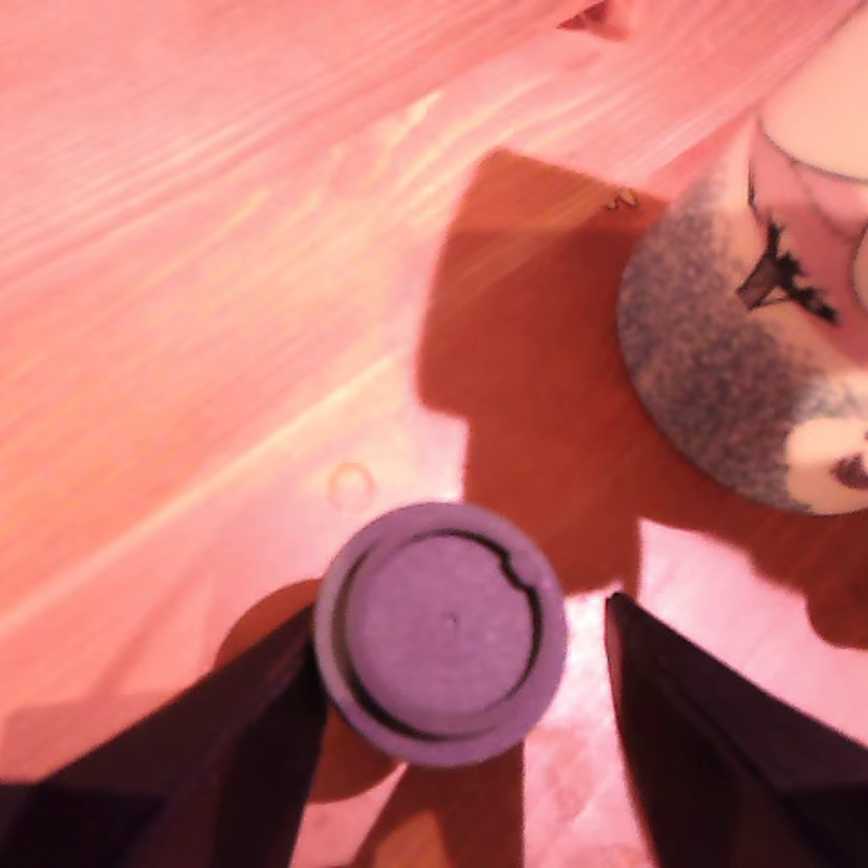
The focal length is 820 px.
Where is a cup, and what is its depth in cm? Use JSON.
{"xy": [814, 299], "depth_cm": 13.3}
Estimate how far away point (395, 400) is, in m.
0.169
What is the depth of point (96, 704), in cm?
13.9
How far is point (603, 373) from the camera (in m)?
0.183
